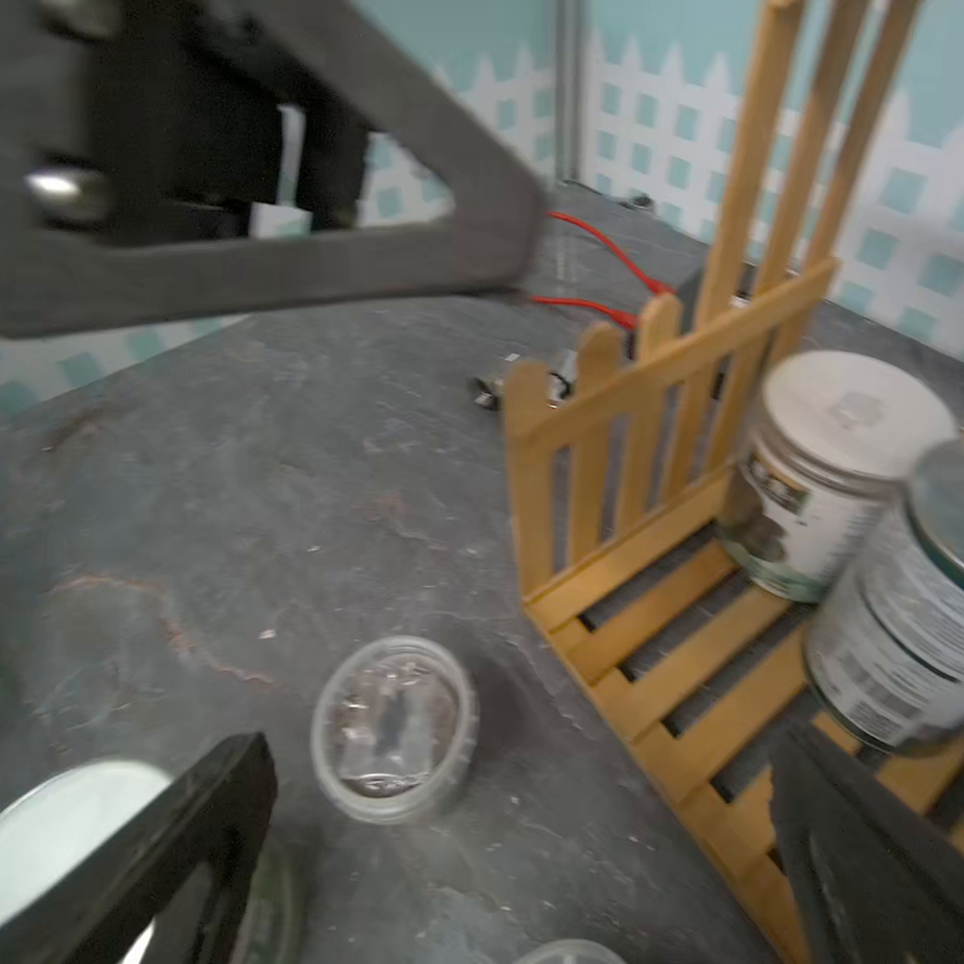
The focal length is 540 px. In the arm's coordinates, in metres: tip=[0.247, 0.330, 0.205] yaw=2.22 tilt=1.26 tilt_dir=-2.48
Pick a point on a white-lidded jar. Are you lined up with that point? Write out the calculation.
White-lidded jar: at (843, 423)
Spot straight below the gripper: (539, 938)
Gap right in the picture: about 0.147 m
Gap up in the picture: about 0.162 m
Picture right, in the arm's axes = (cos(yaw), sin(yaw)) = (cos(2.22), sin(2.22)) = (-0.605, 0.797)
Picture up, in the arm's axes = (-sin(yaw), cos(yaw)) = (-0.797, -0.605)
Move = gap right * picture right + gap up * picture up = 0.147 * (-0.605, 0.797) + 0.162 * (-0.797, -0.605) = (-0.218, 0.019) m
Goal = tip + move = (0.247, 0.330) + (-0.218, 0.019) = (0.029, 0.349) m
Length of the move = sqrt((-0.218)^2 + 0.019^2) = 0.219 m
Lined up (within 0.02 m)? 0.219 >= 0.02, so no
